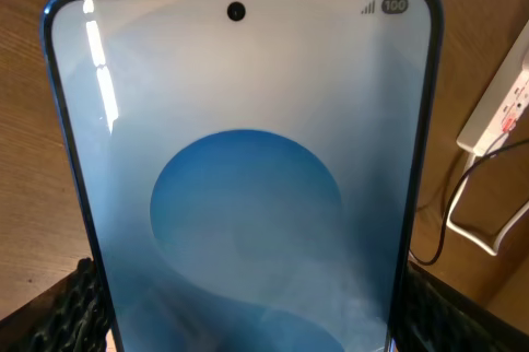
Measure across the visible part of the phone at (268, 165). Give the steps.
Physical size ≈ 7.3 cm
Endpoints: (73, 171), (421, 161)
Size in pixels = √((421 - 73)² + (171 - 161)²) = 348 px
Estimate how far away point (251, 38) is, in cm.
6.5
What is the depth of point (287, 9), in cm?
6.3
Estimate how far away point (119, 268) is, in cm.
8.5
